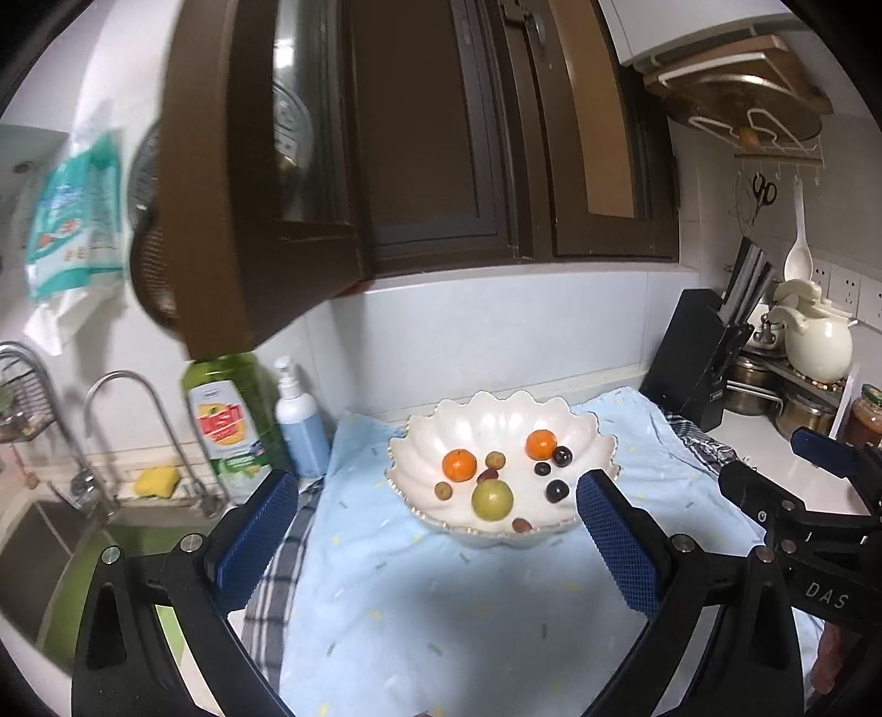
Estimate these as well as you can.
For a two-finger grasp, how wide is the green fruit? Tell me briefly.
=> 4.8 centimeters
distance the light blue towel seen at (441, 606) and the white scalloped bowl seen at (499, 424)
Tell me briefly.
=> Roughly 29.2 centimeters.
Need the closer of the light blue towel and the green fruit to the camera. Answer in a sentence.
=> The light blue towel is in front.
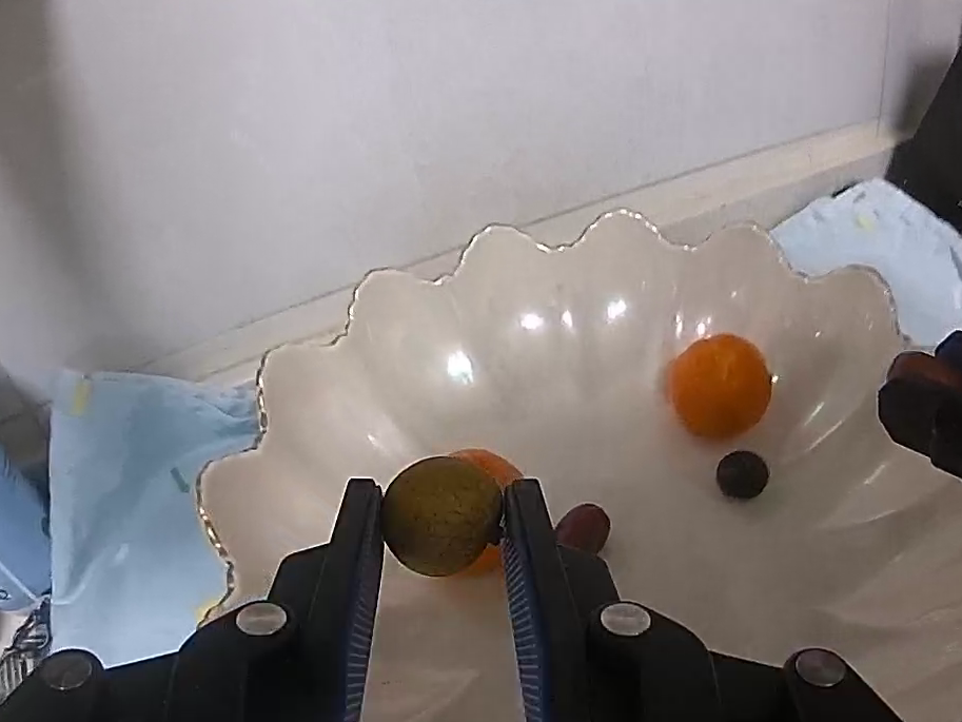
For a two-finger grasp, how wide is the round olive-green fruit? Tell me briefly.
=> 2.0 centimeters
distance the darker round grape seen at (742, 473) and the round olive-green fruit seen at (442, 515)
Tell me briefly.
=> Roughly 17.3 centimeters.
Need the closer of the white scalloped bowl and the darker round grape to the camera. Answer in a sentence.
=> The darker round grape is in front.
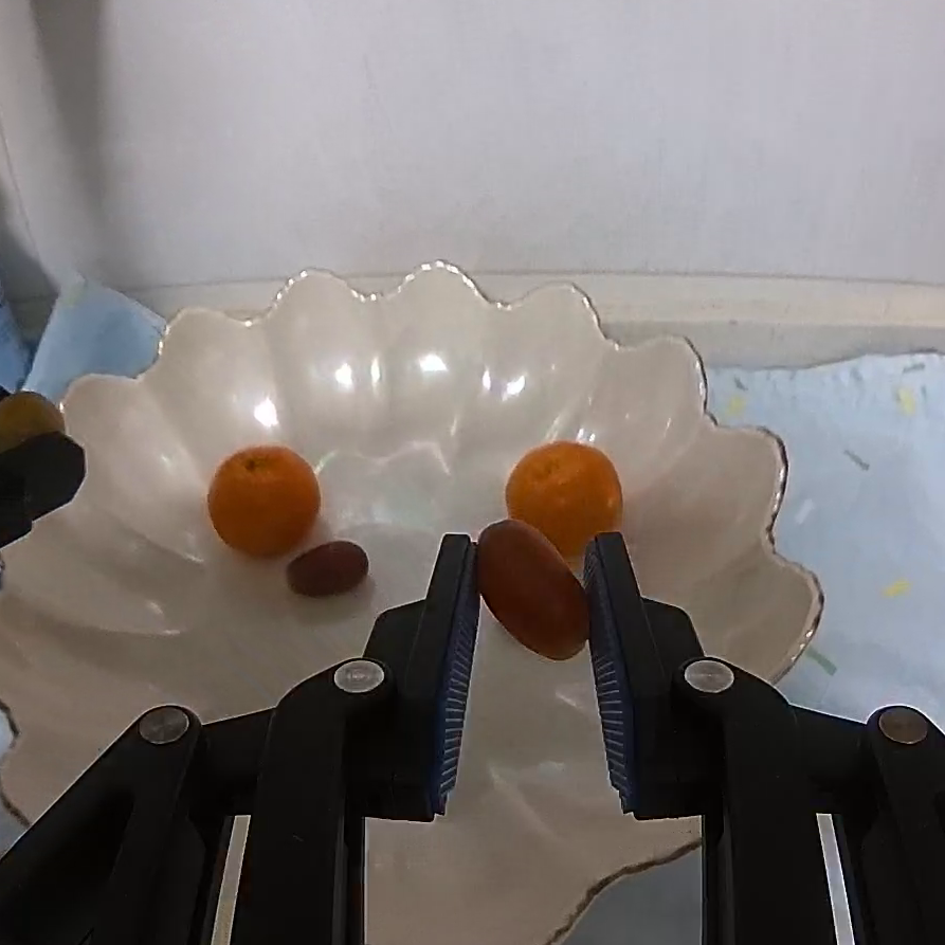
distance the white scalloped bowl seen at (396, 368) and the oblong reddish-brown fruit seen at (533, 587)
Tell me briefly.
=> Roughly 20.5 centimeters.
Need the closer of the oblong reddish-brown fruit and the dark red grape to the camera. Answer in a sentence.
=> The oblong reddish-brown fruit is in front.
